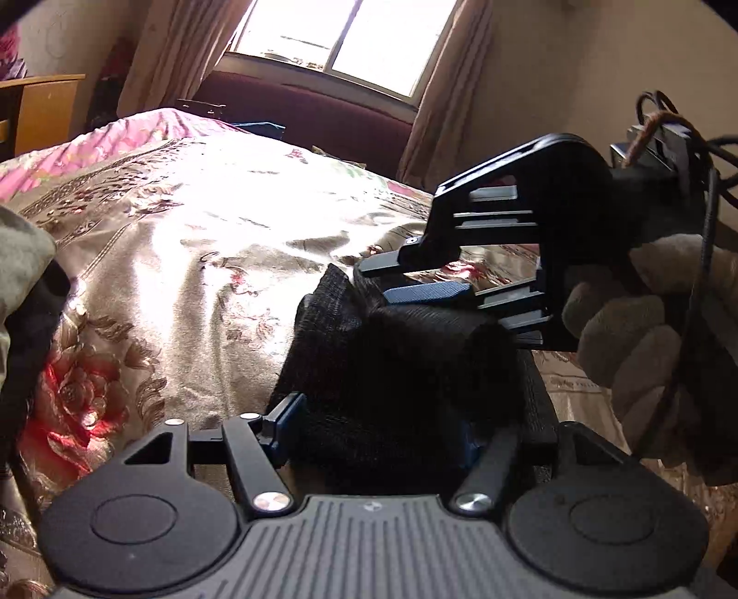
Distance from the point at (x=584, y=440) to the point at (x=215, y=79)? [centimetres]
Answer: Around 224.0 cm, point to point.
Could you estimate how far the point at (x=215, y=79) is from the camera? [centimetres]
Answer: About 149.0 cm from the camera.
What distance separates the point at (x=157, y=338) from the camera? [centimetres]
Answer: Somewhere near 18.9 cm.
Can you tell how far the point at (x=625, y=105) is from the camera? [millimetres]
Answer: Maybe 1360 mm.
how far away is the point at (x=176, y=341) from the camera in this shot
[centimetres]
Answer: The depth is 19.5 cm.
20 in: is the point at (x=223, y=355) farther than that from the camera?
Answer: nope
